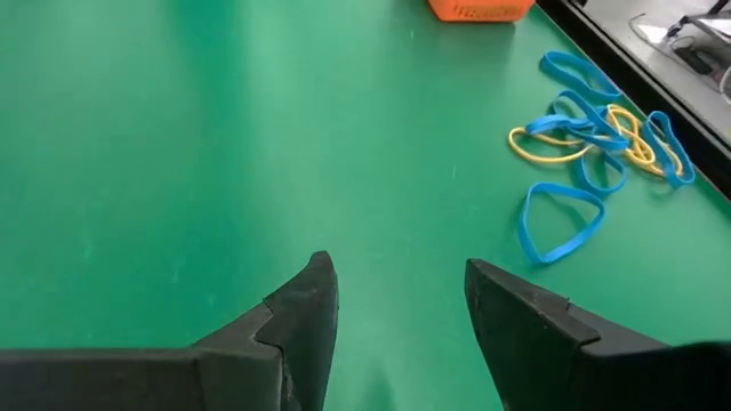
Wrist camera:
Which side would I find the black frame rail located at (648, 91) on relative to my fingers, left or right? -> From what I can see, right.
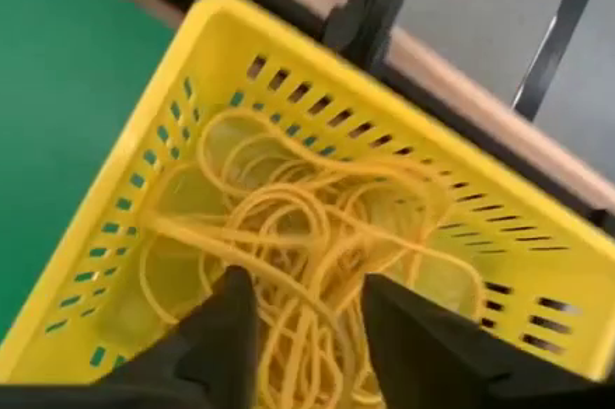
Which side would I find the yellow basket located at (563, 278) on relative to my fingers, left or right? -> From what I can see, right.
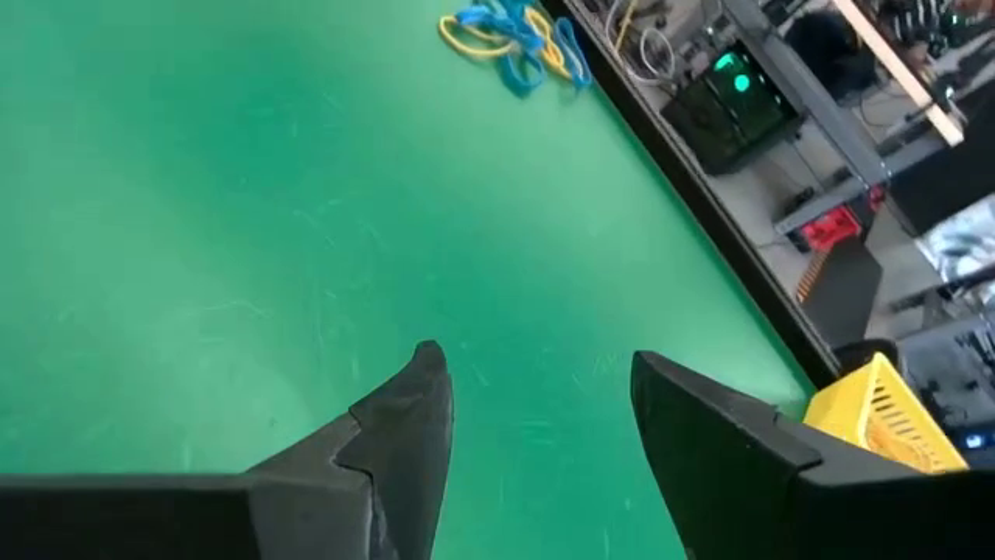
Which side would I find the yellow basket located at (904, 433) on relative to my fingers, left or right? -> From what I can see, right.
